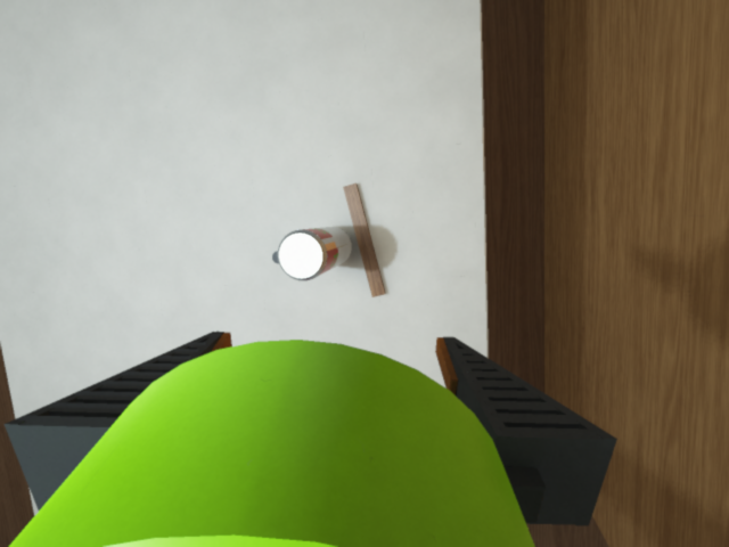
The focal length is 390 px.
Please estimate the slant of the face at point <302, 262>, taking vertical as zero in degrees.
90 degrees

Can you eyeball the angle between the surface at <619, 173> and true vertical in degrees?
0 degrees

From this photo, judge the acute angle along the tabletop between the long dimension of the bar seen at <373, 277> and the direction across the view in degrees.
75 degrees

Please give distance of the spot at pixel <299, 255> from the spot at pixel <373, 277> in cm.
14 cm

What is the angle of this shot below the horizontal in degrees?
77 degrees

